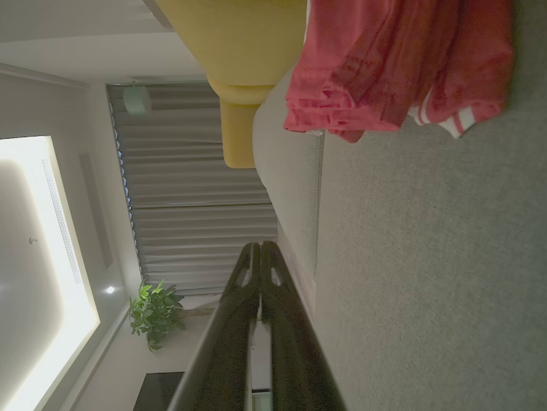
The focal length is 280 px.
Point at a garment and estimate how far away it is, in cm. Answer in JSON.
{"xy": [394, 62], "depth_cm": 11.9}
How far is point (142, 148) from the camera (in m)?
3.59
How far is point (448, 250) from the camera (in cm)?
15.3
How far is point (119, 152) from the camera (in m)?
3.54
